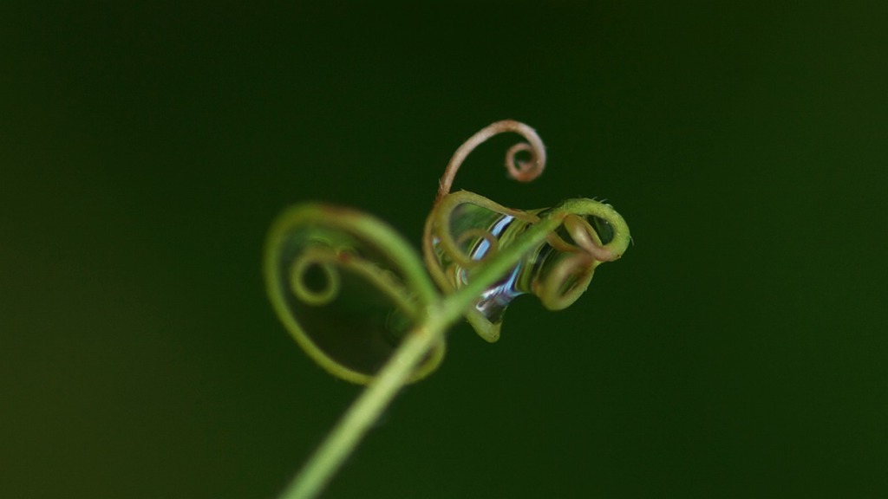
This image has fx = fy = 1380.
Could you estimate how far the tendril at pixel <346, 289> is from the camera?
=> 5.4 centimeters
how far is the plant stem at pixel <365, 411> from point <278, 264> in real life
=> 0.9 centimeters
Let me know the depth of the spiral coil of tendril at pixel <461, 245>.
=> 5.7 centimeters
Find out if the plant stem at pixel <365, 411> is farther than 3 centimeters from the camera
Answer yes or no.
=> yes
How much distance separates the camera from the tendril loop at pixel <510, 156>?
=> 6.4 centimeters
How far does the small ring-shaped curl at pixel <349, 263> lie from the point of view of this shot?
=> 5.2 centimeters
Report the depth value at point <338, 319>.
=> 5.5 centimeters
